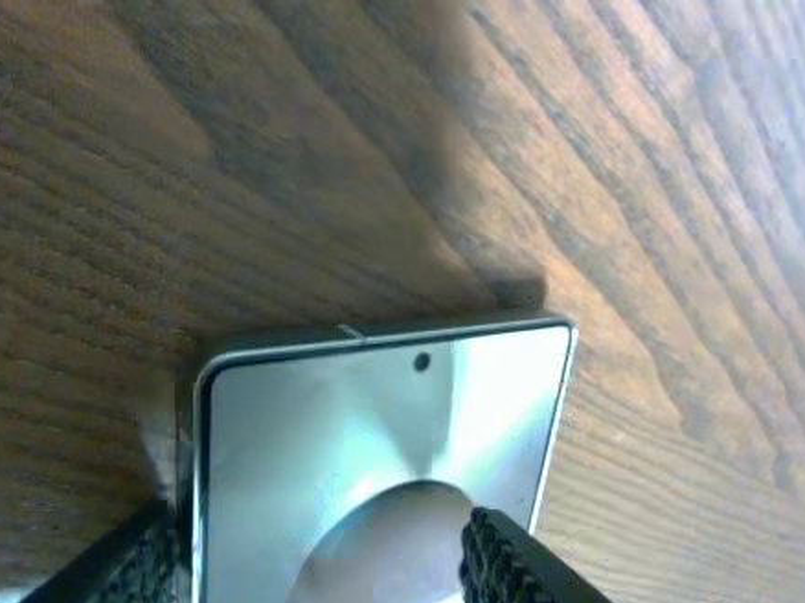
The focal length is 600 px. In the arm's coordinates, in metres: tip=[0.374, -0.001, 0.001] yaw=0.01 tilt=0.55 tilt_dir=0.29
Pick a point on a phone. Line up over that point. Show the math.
Phone: pixel (370, 414)
Going straight down, the gripper lands at: (295, 522)
Gap right in the image ~ 0.013 m
Gap up in the image ~ 0.017 m
Image right, in the arm's axes = (cos(yaw), sin(yaw)) = (cos(0.01), sin(0.01)) = (1.000, 0.010)
Image up, in the arm's axes = (-sin(yaw), cos(yaw)) = (-0.010, 1.000)
Move = gap right * image right + gap up * image up = 0.013 * (1.000, 0.010) + 0.017 * (-0.010, 1.000) = (0.013, 0.017) m
New position = tip + move = (0.374, -0.001) + (0.013, 0.017) = (0.387, 0.016) m
Distance to move = sqrt(0.013**2 + 0.017**2) = 0.021 m
Lined up before the move (within 0.02 m)? 0.021 >= 0.02, so no
